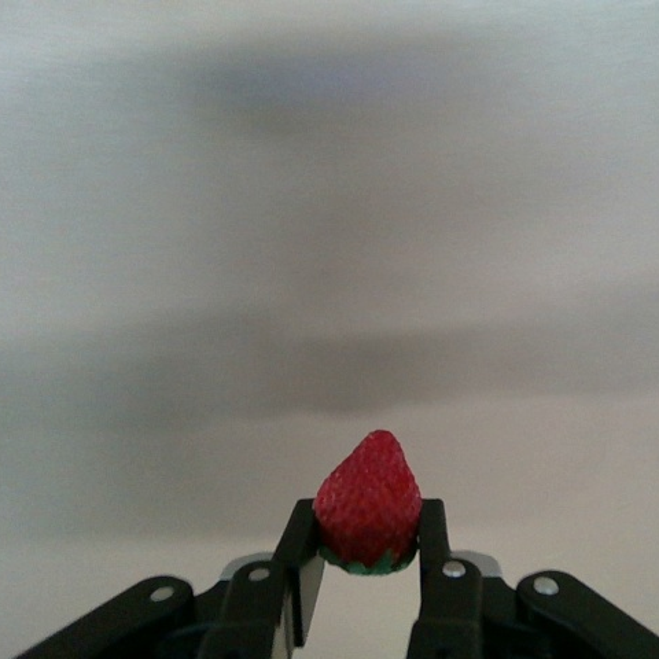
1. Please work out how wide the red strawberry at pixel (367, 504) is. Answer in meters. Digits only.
0.028
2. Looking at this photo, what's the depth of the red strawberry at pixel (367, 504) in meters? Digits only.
0.136
